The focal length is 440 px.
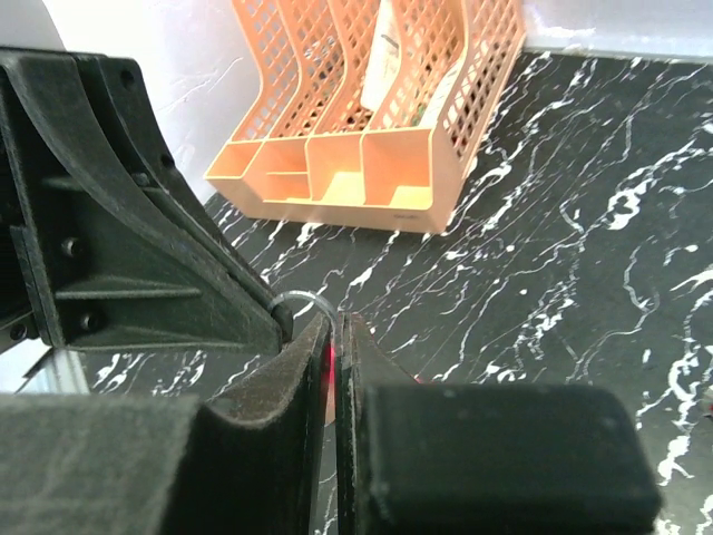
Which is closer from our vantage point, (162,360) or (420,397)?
(420,397)

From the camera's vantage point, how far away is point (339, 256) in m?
0.509

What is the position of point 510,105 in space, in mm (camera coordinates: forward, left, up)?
(507, -179, 193)

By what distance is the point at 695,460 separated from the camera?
10.43 inches

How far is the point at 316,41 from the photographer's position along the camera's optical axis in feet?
2.005

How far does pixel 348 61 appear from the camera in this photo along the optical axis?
1.762ft

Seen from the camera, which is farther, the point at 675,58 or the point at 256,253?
the point at 256,253

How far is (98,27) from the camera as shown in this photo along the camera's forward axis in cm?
57.7

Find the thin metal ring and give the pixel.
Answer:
(299,298)

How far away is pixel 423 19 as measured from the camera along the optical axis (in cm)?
51.9

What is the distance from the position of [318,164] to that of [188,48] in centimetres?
31.9

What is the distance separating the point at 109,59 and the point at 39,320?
9.4cm

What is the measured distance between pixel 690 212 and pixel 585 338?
0.134 meters

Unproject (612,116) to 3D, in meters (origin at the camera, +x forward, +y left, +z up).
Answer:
(0.431, -0.253, 0.154)

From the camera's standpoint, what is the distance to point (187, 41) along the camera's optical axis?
0.645 metres

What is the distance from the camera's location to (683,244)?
1.099 ft

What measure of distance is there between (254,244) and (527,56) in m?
0.425
